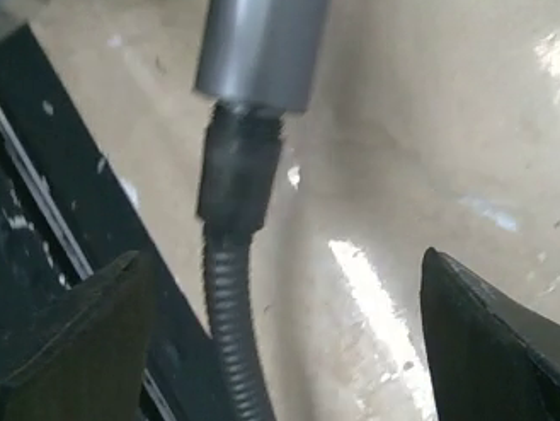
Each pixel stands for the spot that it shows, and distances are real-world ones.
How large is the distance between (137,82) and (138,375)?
0.489 ft

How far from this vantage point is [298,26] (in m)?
0.165

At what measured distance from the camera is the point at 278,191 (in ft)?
0.827

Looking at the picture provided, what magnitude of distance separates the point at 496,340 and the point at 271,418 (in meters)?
0.137

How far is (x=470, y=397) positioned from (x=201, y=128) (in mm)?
171

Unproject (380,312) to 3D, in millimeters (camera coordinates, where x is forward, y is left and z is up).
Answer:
(251, -37, -38)

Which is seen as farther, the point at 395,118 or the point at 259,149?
the point at 395,118

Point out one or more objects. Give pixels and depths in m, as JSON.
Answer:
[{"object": "hose", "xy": [244, 397], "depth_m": 0.207}]

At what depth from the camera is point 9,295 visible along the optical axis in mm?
284

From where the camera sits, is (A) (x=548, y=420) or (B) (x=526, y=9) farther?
(B) (x=526, y=9)

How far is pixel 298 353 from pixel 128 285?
14.6 centimetres

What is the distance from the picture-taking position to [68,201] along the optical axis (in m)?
0.277

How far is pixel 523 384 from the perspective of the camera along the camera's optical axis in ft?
0.271

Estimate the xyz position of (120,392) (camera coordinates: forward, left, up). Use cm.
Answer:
(12.0, 2.8, -3.2)

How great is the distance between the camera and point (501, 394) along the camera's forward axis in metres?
0.092

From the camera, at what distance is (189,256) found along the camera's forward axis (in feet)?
0.870

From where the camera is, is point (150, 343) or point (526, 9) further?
point (150, 343)

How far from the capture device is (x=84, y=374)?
10.1cm
